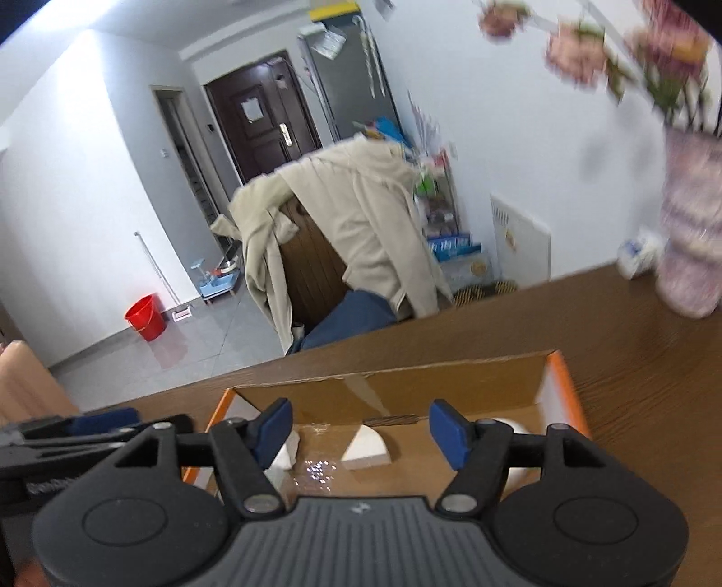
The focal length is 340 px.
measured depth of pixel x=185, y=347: 2.20 meters
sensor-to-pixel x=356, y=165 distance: 0.78 meters
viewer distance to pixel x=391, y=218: 0.82 meters
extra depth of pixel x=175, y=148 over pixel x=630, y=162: 2.12 meters
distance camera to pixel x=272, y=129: 3.68 meters
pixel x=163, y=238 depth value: 2.23 meters
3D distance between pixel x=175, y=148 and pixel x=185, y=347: 1.95 meters
